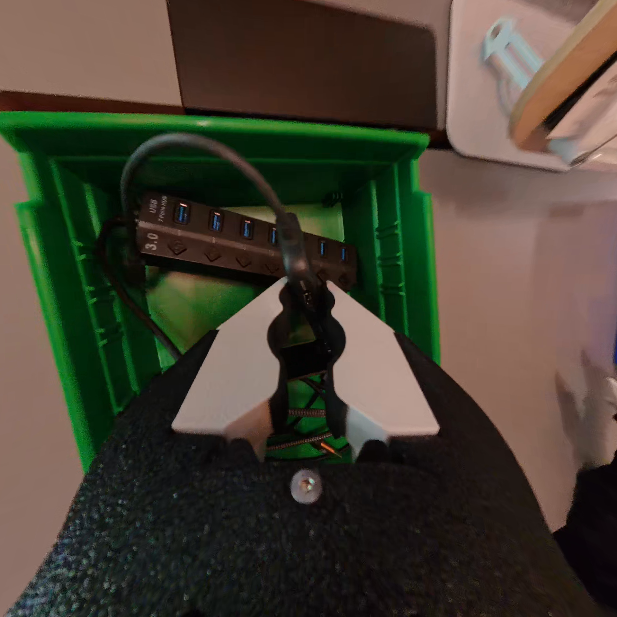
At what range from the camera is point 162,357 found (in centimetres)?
22.0

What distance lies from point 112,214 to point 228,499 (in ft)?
0.645

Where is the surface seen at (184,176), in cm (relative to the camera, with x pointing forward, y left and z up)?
(16.5, 7.9, 8.4)

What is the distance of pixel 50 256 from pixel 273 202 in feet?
0.338

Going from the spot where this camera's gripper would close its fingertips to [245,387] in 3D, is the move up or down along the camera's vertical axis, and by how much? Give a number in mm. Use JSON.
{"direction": "down", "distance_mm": 37}

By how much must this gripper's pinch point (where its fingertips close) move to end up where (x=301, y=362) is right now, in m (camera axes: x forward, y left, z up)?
(0.035, 0.005, -0.054)

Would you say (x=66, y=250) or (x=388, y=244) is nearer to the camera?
(x=66, y=250)

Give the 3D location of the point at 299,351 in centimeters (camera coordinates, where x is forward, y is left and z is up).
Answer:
(20.4, 0.7, -3.4)

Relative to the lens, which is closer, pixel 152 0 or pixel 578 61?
pixel 578 61

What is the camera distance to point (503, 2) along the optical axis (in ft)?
0.930

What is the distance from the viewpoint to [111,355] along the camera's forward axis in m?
0.151

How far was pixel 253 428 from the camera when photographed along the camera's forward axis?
0.067 meters

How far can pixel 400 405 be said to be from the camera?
7.0cm

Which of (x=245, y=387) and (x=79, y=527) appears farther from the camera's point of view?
(x=245, y=387)

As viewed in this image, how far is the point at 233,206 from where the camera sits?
0.222 meters

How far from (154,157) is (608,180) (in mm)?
586

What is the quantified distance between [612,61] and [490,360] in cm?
29.6

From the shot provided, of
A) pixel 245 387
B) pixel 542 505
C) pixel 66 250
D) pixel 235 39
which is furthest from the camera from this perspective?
pixel 542 505

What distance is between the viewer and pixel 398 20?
0.255m

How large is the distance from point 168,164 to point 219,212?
0.045 m

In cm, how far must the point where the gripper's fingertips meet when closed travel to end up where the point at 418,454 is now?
10.8

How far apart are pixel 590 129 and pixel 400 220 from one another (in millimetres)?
146

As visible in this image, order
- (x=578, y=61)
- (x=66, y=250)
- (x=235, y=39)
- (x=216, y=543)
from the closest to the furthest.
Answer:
(x=216, y=543)
(x=66, y=250)
(x=578, y=61)
(x=235, y=39)

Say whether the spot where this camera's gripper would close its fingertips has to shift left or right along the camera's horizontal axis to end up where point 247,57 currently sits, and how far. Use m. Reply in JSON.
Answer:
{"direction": "left", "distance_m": 0.051}

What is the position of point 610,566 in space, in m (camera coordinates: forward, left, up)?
(0.410, -0.479, -0.408)

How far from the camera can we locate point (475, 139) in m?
0.295

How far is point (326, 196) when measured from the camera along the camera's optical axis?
0.234 meters
